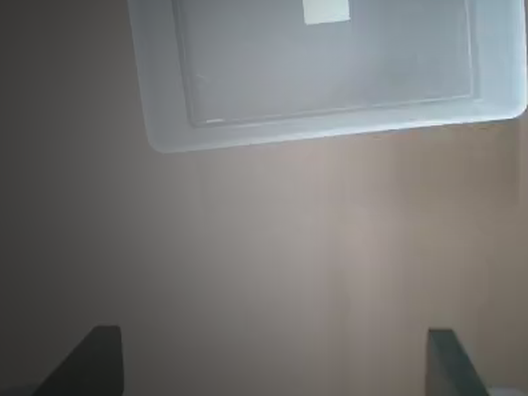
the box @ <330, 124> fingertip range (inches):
13.0
